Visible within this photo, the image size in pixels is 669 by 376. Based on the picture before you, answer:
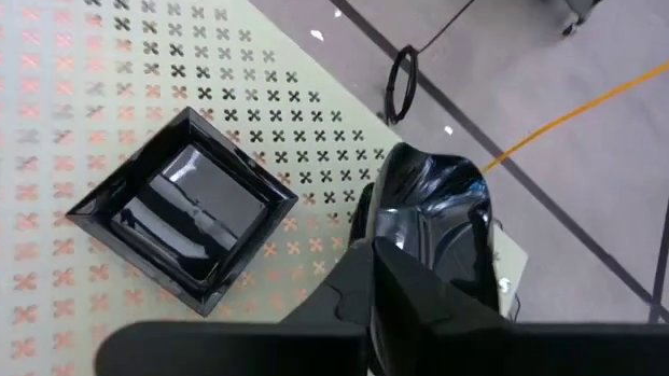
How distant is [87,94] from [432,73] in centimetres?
169.6

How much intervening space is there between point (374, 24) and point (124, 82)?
163.1 cm

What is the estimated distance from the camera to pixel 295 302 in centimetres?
16.0

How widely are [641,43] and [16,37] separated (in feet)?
11.61

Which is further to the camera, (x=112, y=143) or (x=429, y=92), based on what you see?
(x=429, y=92)

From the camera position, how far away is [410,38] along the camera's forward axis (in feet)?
5.47

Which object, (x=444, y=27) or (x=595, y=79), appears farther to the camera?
(x=595, y=79)

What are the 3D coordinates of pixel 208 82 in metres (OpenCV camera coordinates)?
(-0.061, -0.051, 0.169)

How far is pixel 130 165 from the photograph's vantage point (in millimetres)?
132

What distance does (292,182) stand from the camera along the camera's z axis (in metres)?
0.17

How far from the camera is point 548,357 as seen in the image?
1.38 inches

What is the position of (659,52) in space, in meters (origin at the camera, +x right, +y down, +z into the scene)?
(2.453, -1.024, 2.623)

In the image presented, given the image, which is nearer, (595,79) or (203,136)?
(203,136)

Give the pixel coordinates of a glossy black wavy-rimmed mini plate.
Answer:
(441, 228)

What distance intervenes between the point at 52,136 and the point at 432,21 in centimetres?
191.9

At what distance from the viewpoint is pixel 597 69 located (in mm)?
2240

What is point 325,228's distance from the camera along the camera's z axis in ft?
0.57

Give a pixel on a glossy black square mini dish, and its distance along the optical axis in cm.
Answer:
(187, 211), 14.3 cm

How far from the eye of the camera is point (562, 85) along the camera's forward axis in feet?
6.73
